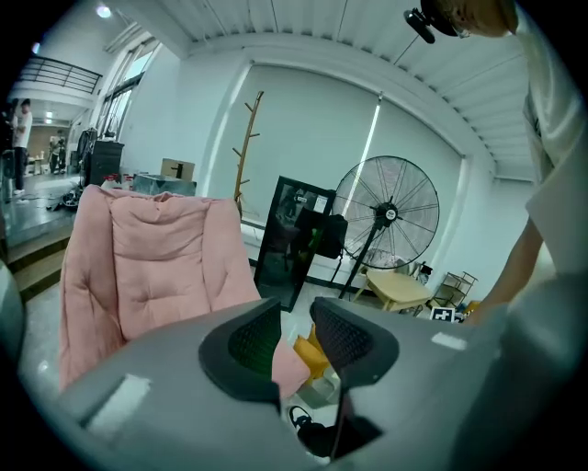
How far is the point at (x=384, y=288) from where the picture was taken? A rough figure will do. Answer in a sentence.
The camera is 3ft from the point at (x=384, y=288).
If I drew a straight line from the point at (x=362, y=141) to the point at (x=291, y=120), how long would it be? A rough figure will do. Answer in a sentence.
The distance is about 3ft.
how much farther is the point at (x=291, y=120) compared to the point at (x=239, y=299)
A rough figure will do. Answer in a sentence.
It's 3ft farther away.
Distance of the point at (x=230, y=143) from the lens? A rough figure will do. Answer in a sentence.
It's about 5ft away.
